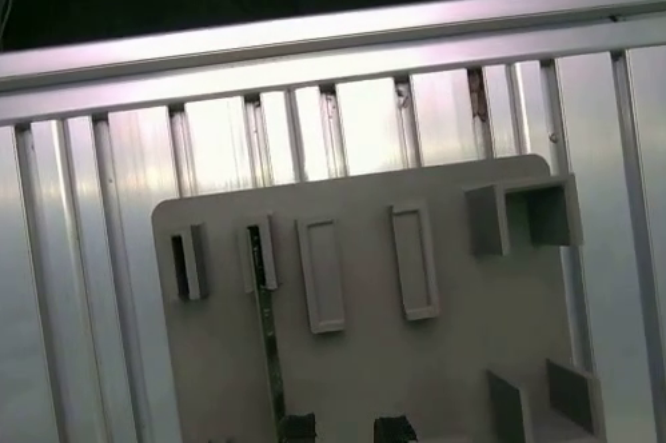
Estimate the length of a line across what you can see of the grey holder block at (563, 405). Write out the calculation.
Actual span ≈ 5.1 cm
Opposite edges: (495, 417), (601, 399)
Apparent span = sqrt((601 - 495)^2 + (417 - 399)^2) = 108 px
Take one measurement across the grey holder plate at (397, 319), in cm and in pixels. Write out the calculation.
Actual span ≈ 20.6 cm
Opposite edges: (176, 386), (569, 336)
Apparent span = sqrt((569 - 176)^2 + (386 - 336)^2) = 396 px
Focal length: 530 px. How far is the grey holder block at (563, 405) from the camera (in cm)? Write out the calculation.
Depth = focal length * actual span / apparent span = 530 * 5.1 / 108 = 25.0 cm
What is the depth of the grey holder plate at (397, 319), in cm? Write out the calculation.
Depth = focal length * actual span / apparent span = 530 * 20.6 / 396 = 27.6 cm
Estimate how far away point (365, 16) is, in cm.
27.8
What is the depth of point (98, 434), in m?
0.274
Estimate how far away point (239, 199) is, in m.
0.269
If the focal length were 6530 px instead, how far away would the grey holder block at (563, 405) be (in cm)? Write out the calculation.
Depth = focal length * actual span / apparent span = 6530 * 5.1 / 108 = 308.4 cm
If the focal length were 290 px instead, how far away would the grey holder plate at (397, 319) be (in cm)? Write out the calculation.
Depth = focal length * actual span / apparent span = 290 * 20.6 / 396 = 15.1 cm
